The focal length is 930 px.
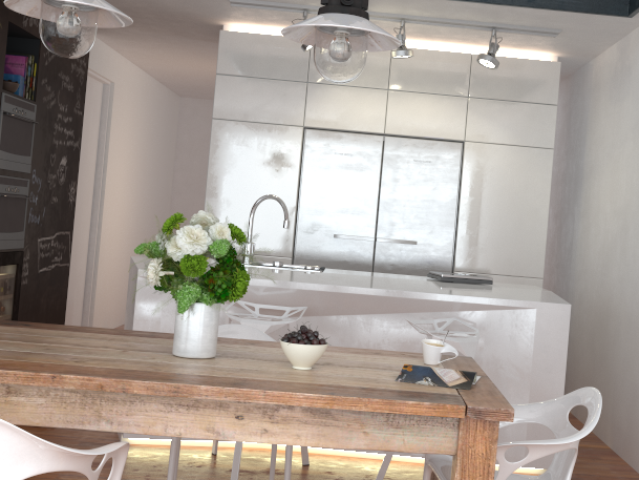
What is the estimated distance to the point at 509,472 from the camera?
2.73 metres

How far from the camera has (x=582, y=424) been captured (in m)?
5.98

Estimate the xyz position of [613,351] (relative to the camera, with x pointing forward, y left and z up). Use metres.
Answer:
(5.44, -1.75, -0.67)

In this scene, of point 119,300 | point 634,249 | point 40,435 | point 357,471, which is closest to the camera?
point 357,471

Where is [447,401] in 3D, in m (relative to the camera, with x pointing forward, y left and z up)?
(2.42, -0.33, -0.42)

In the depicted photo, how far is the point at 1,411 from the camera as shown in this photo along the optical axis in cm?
249

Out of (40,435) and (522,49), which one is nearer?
(40,435)

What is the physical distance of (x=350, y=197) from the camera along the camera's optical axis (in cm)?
649

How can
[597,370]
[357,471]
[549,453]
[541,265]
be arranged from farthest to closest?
[541,265], [597,370], [357,471], [549,453]

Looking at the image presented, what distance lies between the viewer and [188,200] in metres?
11.2

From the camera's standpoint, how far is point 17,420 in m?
2.49

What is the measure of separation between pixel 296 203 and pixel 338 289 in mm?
2001

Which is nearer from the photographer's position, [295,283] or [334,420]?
[334,420]

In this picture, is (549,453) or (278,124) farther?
(278,124)

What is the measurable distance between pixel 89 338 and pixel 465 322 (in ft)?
6.53

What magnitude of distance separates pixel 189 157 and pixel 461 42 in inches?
212

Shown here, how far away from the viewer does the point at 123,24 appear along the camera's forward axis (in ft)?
9.90

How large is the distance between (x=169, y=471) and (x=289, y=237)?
3161 millimetres

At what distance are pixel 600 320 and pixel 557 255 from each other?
148 centimetres

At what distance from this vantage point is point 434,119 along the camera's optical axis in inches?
254

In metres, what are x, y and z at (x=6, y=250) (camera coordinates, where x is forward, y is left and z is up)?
(6.19, 2.00, -0.06)

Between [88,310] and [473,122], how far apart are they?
3.89m

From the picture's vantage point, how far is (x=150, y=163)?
9969 millimetres
